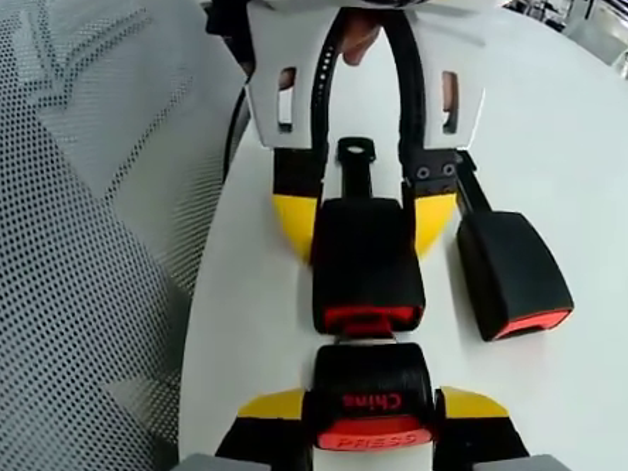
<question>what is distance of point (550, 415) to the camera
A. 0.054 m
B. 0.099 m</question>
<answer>B</answer>
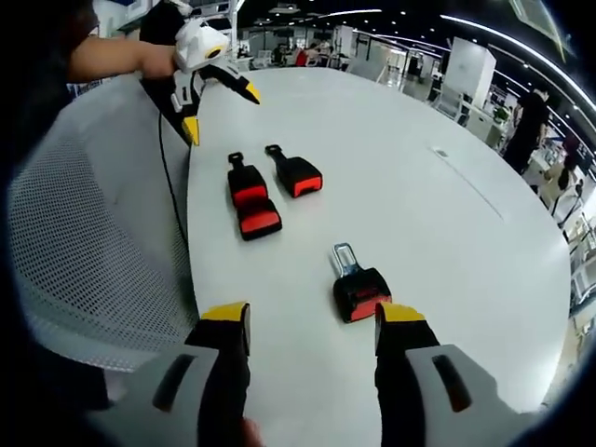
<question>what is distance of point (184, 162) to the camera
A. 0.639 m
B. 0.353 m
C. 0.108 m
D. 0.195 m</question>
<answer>B</answer>
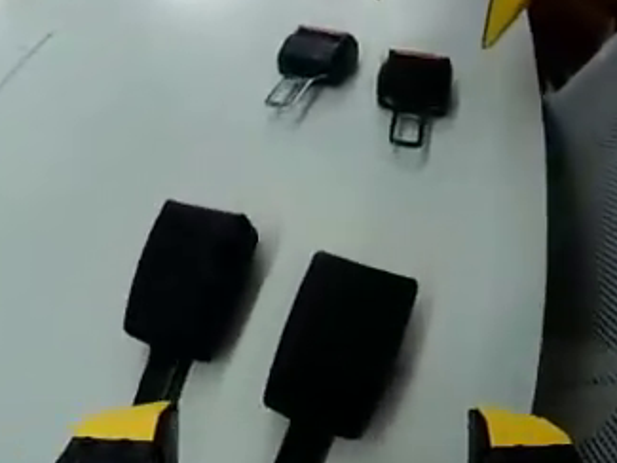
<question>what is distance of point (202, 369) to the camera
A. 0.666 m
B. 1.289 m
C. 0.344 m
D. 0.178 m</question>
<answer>D</answer>
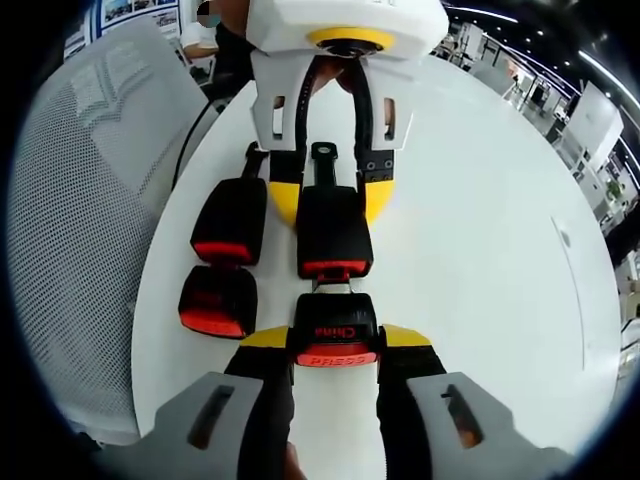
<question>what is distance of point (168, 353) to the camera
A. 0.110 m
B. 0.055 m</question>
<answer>A</answer>
